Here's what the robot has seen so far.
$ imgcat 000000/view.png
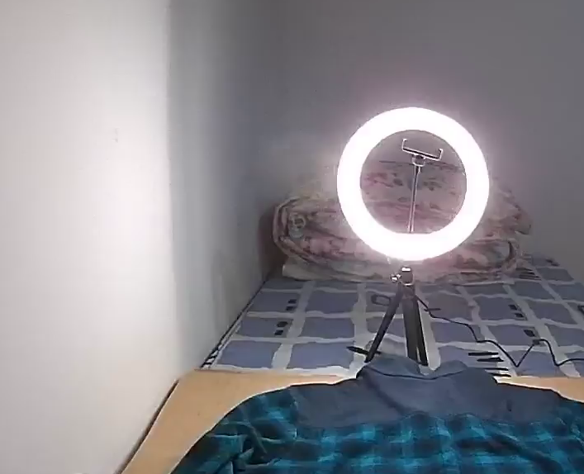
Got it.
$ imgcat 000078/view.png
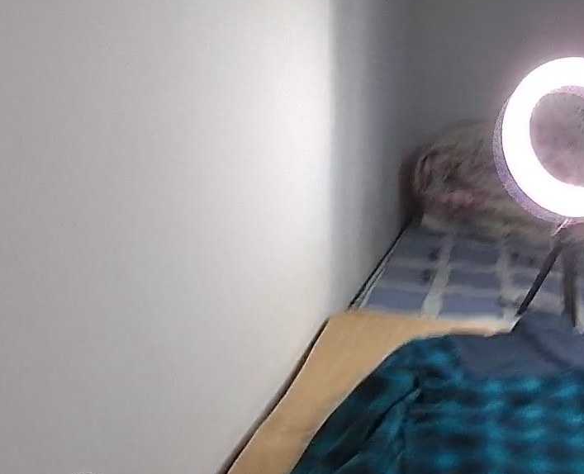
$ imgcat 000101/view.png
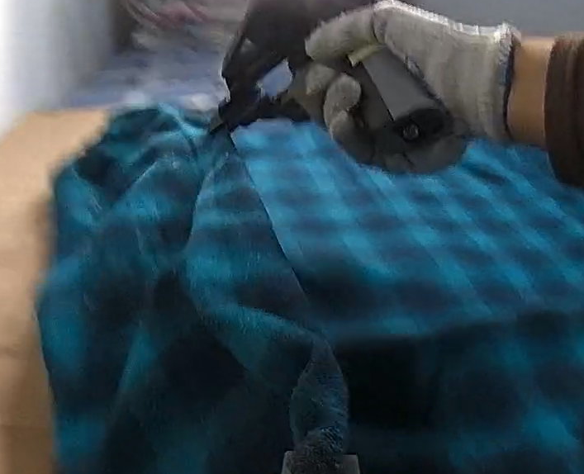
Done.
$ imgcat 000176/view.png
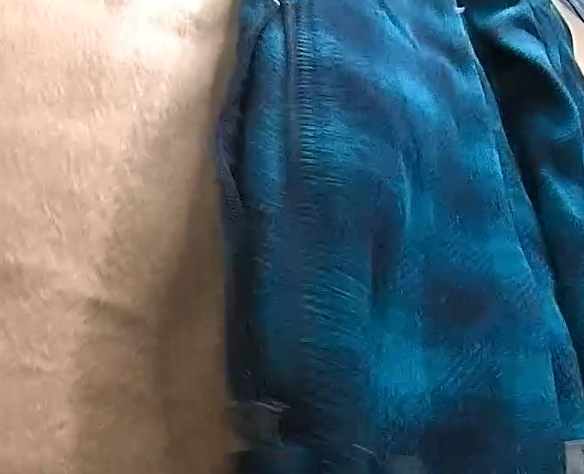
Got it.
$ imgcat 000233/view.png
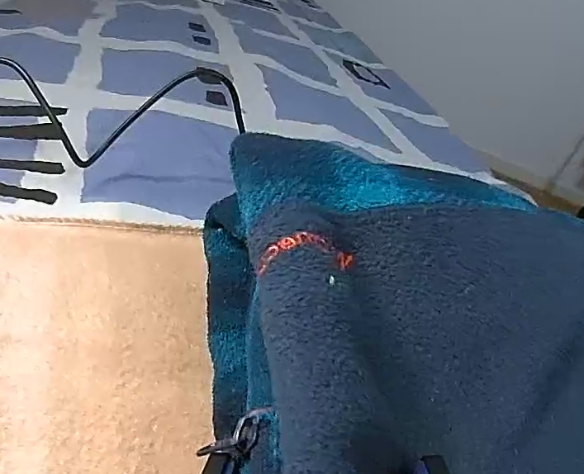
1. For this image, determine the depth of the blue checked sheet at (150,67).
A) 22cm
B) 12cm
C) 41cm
C
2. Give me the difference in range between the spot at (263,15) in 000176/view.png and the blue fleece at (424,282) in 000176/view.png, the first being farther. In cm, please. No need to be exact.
3cm
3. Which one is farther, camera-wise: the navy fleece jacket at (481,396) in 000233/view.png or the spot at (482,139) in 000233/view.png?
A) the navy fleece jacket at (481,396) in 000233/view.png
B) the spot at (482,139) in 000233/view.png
B
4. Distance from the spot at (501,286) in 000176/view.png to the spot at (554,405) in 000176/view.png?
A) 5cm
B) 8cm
A
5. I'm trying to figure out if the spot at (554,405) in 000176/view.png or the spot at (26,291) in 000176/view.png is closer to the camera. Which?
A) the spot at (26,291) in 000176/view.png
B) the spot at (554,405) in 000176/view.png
A
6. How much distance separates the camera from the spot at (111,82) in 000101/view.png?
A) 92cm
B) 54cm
A
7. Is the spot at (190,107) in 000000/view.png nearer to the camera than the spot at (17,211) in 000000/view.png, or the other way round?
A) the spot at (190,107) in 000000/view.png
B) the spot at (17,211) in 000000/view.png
B
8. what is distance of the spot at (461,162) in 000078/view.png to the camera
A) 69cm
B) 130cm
B
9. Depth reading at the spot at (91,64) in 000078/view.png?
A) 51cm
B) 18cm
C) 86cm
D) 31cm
D
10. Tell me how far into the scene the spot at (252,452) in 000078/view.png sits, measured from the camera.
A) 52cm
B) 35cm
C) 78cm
A
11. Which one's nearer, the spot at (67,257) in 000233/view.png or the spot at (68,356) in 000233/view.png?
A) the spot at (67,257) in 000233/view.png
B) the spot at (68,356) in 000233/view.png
B
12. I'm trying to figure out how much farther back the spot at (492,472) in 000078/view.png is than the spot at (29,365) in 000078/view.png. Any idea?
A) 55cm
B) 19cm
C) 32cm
B
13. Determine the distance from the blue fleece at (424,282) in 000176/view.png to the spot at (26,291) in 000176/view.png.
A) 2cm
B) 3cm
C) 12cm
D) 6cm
C
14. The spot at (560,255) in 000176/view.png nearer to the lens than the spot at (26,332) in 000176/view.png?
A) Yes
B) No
B
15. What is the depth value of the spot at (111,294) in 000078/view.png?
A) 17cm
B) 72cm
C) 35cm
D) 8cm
C
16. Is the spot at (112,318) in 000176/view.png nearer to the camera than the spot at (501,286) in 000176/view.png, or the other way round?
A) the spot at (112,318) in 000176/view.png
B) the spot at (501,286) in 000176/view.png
A
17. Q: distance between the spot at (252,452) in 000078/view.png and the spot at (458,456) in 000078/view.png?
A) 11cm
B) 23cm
B
